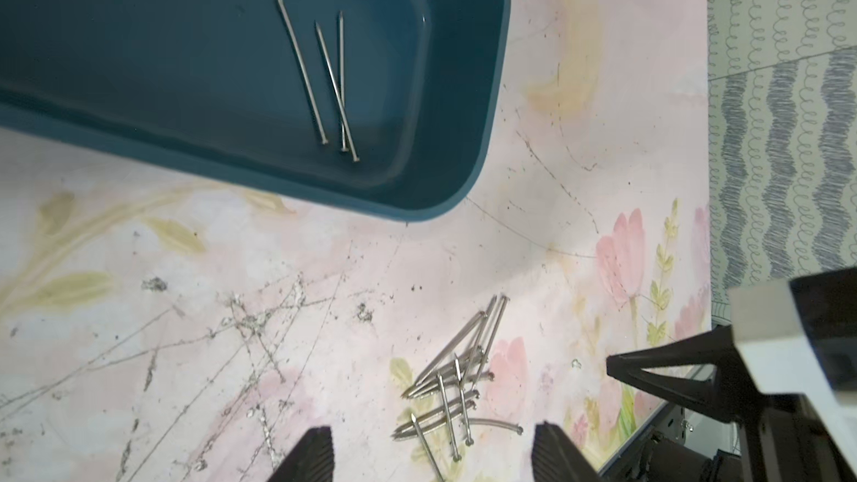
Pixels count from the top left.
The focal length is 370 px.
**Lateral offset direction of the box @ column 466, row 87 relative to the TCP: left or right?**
Right

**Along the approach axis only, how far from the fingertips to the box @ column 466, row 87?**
16.8 cm

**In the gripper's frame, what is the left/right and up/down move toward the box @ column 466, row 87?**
Right 2.0 cm, then up 6.4 cm

